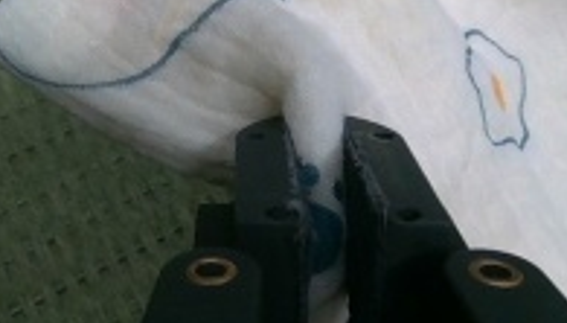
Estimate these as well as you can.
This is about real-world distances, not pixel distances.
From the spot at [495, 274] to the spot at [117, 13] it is 6 cm.
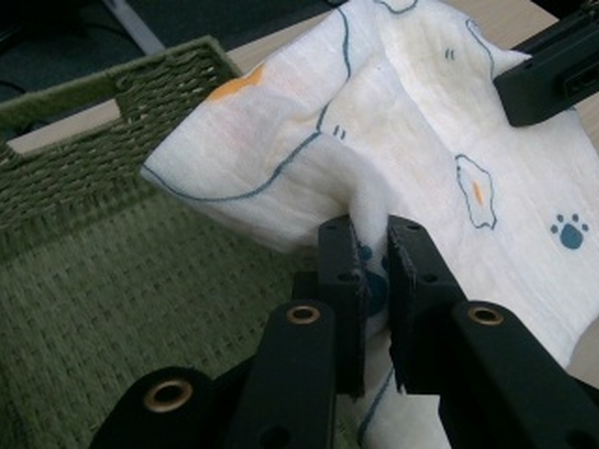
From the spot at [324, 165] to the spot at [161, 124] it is 31 cm.
